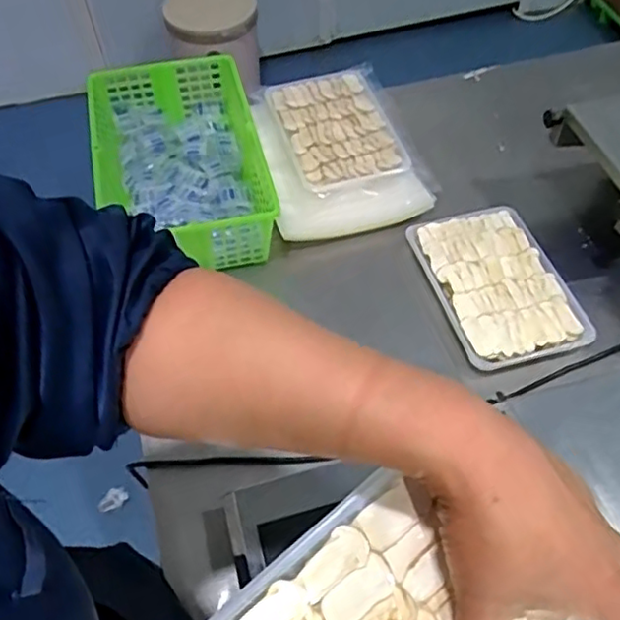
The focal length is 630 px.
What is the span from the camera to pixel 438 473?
10.29 inches

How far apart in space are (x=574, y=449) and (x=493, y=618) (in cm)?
31.6

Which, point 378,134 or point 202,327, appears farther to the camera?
point 378,134

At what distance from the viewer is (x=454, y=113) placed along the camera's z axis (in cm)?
98.4

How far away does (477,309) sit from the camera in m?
0.762

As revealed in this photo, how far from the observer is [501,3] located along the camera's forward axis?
244.2 centimetres

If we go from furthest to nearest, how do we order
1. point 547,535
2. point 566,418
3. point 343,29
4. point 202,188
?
1. point 343,29
2. point 202,188
3. point 566,418
4. point 547,535

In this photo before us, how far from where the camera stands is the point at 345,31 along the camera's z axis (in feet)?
7.267

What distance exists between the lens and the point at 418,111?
967 millimetres

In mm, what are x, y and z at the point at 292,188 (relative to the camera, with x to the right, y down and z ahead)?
(-23, -165, 859)

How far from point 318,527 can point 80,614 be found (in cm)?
15.3

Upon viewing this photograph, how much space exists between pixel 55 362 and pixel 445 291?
23.47 inches

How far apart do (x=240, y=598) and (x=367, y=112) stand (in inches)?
29.74

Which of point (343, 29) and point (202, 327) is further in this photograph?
point (343, 29)

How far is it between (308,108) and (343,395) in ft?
2.432

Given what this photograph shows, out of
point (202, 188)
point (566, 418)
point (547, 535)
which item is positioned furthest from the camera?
point (202, 188)

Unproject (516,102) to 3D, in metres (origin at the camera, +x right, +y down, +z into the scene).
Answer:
(0.329, -0.331, 1.012)

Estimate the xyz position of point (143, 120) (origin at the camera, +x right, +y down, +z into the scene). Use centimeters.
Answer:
(-23.9, -27.2, 90.9)

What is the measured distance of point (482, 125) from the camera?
0.976 meters

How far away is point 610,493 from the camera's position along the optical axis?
54.2cm

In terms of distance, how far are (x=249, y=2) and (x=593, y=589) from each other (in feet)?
5.688

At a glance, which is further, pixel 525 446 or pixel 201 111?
pixel 201 111

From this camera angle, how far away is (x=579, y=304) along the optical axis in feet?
2.563
